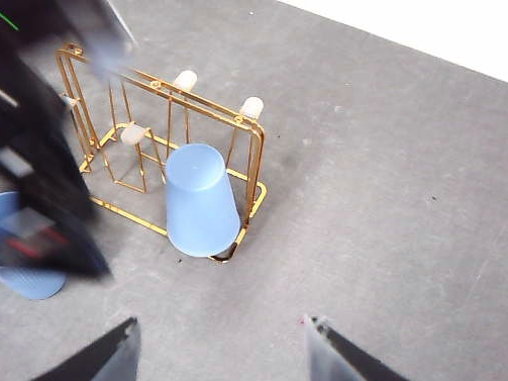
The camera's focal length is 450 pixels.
To grasp the racked cup seen at (199, 203), the jaws have to slide left.
To grasp the upright cup seen at (26, 281), the jaws have to slide left.
To grasp the rack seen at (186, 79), the jaws have to slide left.
The forward distance from the fingertips along the tool axis to the racked cup seen at (199, 203) is 11 inches.
The forward offset of the rack from the gripper's fingertips along the gripper's pointing direction is 16 inches.
Along the gripper's pointing direction, the upright cup seen at (26, 281) lies ahead of the fingertips by 11 inches.
